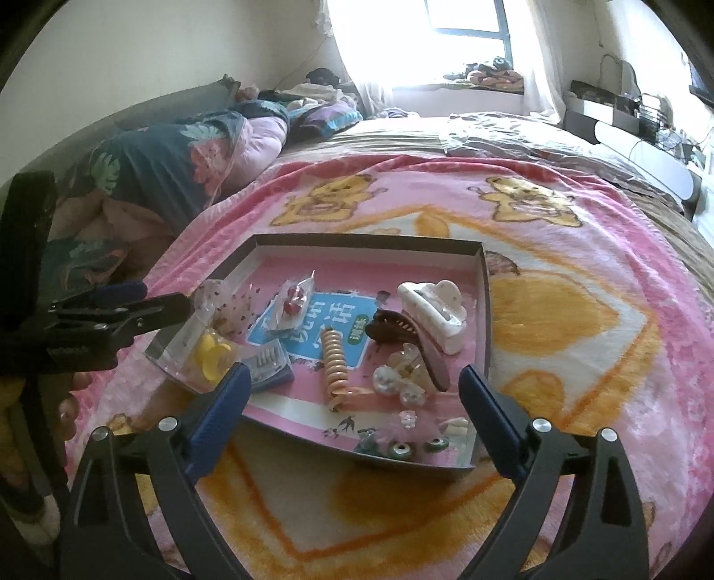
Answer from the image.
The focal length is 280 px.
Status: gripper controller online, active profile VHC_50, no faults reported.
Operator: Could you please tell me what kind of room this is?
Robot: A bedroom
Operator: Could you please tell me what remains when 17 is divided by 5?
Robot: A remainder of 2
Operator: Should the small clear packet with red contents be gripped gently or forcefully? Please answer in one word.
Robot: Gently
Operator: How far from the camera would you say the red-bead packet near (293, 306) is?
Robot: 26.0cm
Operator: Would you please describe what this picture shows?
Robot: A gripper's dark jaws frame a shallow open box of small items, including a beige coil, a brown claw clip and clear packets, resting on a pink and orange patterned blanket on a bed.
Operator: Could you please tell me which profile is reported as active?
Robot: VHC_50
